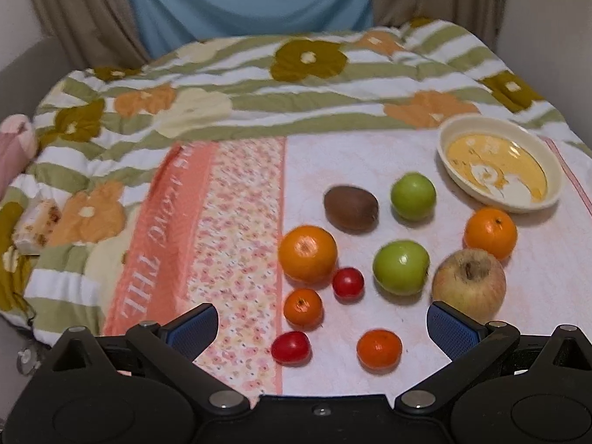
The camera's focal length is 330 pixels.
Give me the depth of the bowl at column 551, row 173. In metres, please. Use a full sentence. In camera coordinates, the bowl at column 551, row 173 has a depth of 0.385 m.
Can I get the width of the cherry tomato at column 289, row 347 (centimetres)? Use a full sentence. For the cherry tomato at column 289, row 347, the width is 3.5 cm.
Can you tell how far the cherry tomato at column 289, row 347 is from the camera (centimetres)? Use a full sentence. The cherry tomato at column 289, row 347 lies at roughly 26.9 cm from the camera.
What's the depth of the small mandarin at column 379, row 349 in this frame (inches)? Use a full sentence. The small mandarin at column 379, row 349 has a depth from the camera of 10.0 in.
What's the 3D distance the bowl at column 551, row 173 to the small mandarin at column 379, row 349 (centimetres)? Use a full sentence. The bowl at column 551, row 173 and the small mandarin at column 379, row 349 sit about 36.5 cm from each other.
